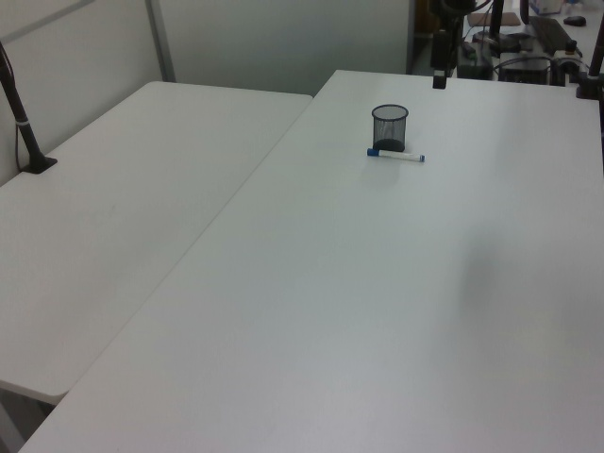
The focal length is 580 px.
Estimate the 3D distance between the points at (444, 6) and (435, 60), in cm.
8.3
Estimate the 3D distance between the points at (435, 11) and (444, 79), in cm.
10.9
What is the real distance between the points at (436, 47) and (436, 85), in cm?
7.1
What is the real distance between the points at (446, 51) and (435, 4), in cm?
7.7
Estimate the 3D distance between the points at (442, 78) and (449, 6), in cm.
11.3
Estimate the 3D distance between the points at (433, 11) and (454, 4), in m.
0.036
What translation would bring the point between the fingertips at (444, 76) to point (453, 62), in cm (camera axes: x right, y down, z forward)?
2.1, -3.1, 2.3
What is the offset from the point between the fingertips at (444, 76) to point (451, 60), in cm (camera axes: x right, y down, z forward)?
1.7, -3.4, 2.2
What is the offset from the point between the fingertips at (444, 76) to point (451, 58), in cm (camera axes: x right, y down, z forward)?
1.7, -3.7, 2.1
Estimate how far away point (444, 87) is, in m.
0.964
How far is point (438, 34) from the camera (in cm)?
89.7
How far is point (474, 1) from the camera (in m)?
0.906
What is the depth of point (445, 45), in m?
0.901
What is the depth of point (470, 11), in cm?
90.8
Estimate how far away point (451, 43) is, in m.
0.942
